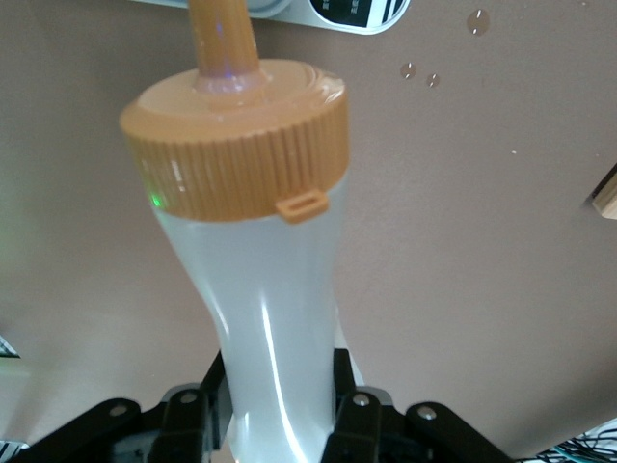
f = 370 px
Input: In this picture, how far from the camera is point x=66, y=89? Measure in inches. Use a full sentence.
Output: Point x=66, y=89 sits 10 in from the camera.
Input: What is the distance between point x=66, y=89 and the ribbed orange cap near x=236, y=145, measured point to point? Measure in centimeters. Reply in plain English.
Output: Straight-line distance, point x=66, y=89 to the ribbed orange cap near x=236, y=145: 24 cm.
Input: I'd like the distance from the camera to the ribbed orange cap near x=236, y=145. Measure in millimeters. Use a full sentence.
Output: Along the camera's viewing axis, the ribbed orange cap near x=236, y=145 is 77 mm out.
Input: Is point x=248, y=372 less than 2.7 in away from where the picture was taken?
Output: no
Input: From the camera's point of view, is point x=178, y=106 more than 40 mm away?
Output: yes
